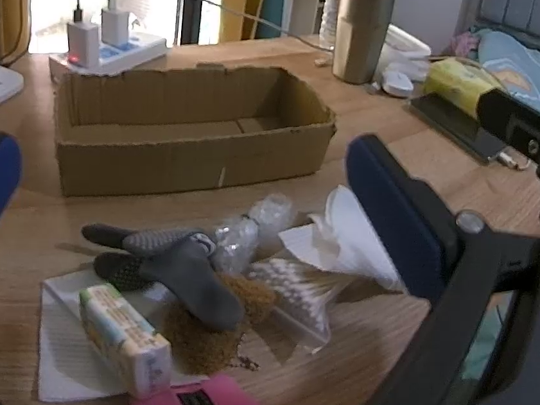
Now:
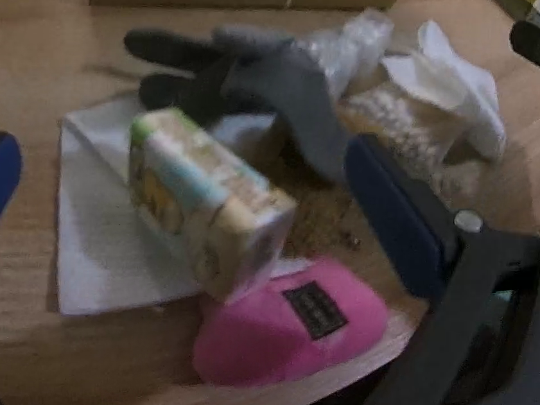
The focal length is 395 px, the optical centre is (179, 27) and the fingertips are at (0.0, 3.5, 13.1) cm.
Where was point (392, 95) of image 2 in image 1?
[285, 260]
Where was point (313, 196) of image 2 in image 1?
[206, 337]
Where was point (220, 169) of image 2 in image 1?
[127, 322]
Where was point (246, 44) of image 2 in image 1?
[142, 250]
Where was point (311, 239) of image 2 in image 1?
[206, 364]
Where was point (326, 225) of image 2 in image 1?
[218, 355]
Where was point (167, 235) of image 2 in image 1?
[105, 358]
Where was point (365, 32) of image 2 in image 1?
[267, 213]
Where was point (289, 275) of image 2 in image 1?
[187, 384]
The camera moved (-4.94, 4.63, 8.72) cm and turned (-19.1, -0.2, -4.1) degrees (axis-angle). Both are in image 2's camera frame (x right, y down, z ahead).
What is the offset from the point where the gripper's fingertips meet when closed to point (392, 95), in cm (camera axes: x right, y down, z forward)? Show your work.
Match in image 1: (285, 260)
Lens distortion: too large to triangulate
Depth by eye ≈ 19.2 cm
Right of the camera ≈ 11.7 cm
Down from the camera ≈ 3.8 cm
From the fingertips = (right, down, depth) - fingertips = (11.7, 3.8, 19.2) - (0.0, 3.5, 13.1) = (11.7, 0.3, 6.1) cm
Between the fingers? no
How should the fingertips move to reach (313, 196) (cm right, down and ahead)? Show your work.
Match in image 1: (206, 337)
Lens distortion: too large to triangulate
Depth by eye ≈ 14.9 cm
Right of the camera ≈ 5.6 cm
Down from the camera ≈ 7.1 cm
From the fingertips = (right, down, depth) - fingertips = (5.6, 7.1, 14.9) - (0.0, 3.5, 13.1) = (5.6, 3.6, 1.8) cm
Between the fingers? no
